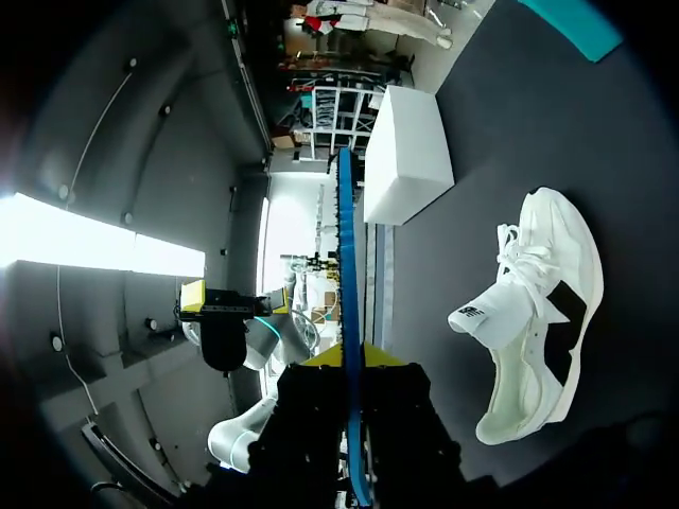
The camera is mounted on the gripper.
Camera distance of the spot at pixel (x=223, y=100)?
2523 millimetres
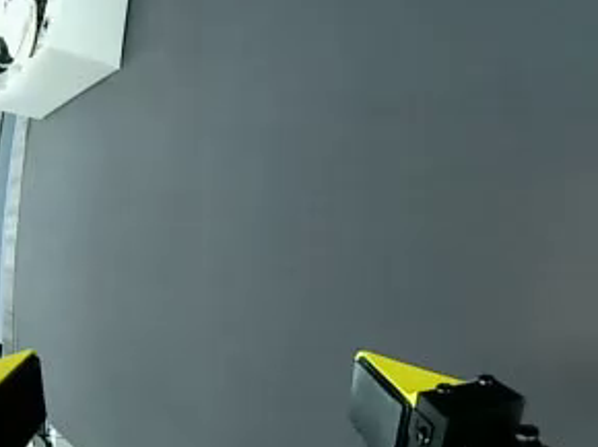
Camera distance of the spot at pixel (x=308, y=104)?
409 millimetres
